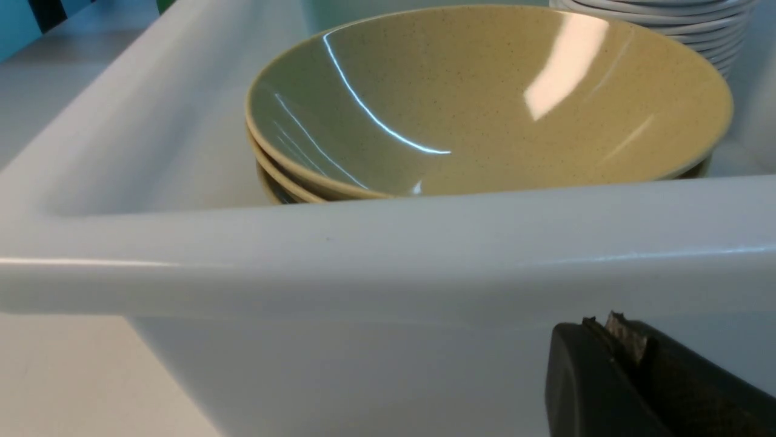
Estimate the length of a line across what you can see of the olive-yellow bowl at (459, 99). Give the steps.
True span ≈ 21.6 cm
Edges: (246, 115), (725, 81)
Span in the image = sqrt((725 - 246)^2 + (115 - 81)^2) = 480 px
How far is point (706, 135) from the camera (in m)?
0.23
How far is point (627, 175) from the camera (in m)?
0.27
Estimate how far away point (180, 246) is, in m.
0.12
